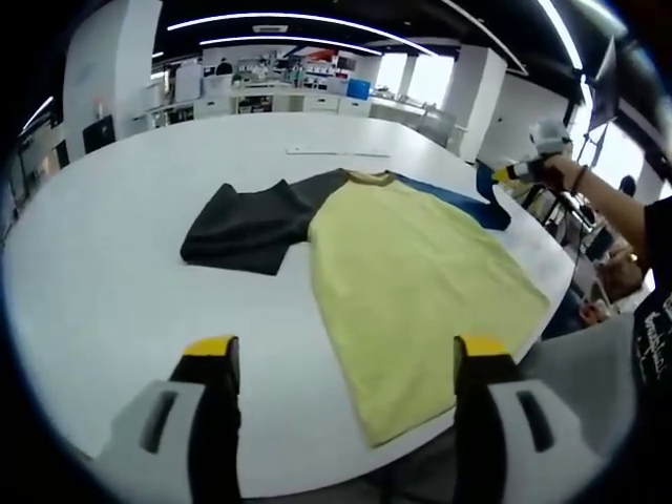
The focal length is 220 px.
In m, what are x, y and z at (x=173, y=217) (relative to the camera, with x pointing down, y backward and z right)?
(-0.047, -0.273, -0.274)

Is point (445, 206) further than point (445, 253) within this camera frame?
Yes

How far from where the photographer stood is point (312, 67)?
4.23 meters

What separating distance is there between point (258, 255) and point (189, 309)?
0.347 ft

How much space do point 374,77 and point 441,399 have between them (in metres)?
6.60

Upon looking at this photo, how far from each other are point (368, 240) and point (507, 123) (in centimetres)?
509.3

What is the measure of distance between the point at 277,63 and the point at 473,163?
523.8 centimetres

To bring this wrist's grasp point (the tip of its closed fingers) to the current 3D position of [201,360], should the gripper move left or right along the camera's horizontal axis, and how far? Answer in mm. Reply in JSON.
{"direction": "left", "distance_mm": 62}

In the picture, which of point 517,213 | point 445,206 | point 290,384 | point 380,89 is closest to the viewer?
point 290,384

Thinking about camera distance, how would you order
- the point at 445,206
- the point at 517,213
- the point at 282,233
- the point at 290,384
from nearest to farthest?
1. the point at 290,384
2. the point at 282,233
3. the point at 445,206
4. the point at 517,213

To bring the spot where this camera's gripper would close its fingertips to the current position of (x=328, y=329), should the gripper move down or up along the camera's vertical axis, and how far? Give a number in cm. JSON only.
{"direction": "down", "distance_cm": 2.8}

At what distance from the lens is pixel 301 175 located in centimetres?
42.2

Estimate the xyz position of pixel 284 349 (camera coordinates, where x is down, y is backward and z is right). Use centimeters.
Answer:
(9.1, -17.9, -5.5)

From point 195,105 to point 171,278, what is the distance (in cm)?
235.9

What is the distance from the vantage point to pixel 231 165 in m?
0.42

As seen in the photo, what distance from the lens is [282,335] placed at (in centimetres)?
18.9

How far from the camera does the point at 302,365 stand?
0.17m

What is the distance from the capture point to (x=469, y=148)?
11.641 ft

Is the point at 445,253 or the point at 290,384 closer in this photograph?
the point at 290,384

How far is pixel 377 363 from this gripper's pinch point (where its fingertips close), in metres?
0.09

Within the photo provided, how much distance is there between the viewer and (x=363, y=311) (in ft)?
0.73

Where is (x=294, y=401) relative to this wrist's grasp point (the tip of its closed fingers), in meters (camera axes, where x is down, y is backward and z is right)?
(0.075, -0.021, -0.039)

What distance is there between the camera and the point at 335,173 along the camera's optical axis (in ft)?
1.44

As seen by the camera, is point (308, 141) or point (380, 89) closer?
point (308, 141)

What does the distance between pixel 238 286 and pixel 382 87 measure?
20.438 feet

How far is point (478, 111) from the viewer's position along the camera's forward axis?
9.820 feet

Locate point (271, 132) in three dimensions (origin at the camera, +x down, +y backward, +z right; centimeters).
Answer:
(-37.2, -62.1, -24.0)
